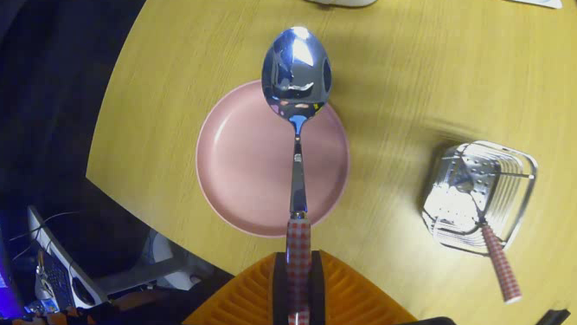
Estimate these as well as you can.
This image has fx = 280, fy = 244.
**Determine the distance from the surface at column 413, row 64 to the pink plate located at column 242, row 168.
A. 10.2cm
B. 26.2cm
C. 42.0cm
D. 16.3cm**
B

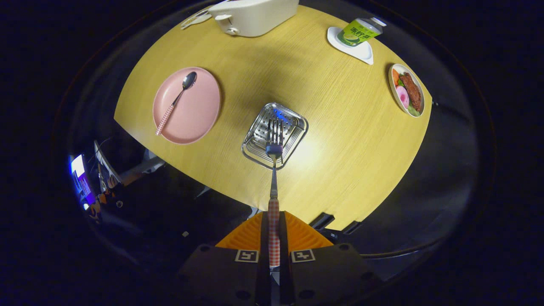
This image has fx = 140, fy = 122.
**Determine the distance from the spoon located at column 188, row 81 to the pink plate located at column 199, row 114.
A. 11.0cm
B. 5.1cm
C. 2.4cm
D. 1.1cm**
A

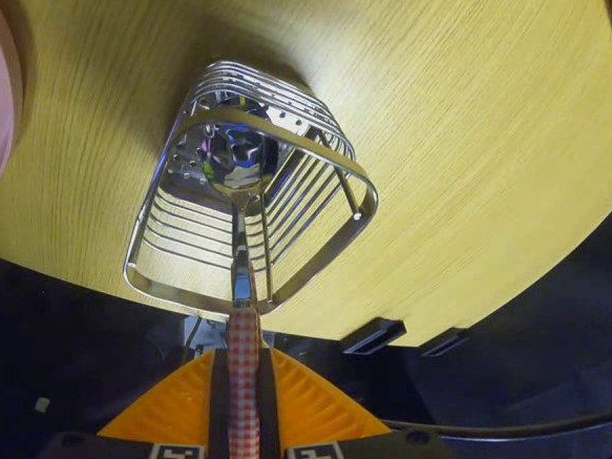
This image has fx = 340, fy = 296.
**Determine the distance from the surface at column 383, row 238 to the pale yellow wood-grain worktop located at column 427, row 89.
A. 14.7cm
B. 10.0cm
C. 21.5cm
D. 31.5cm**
A

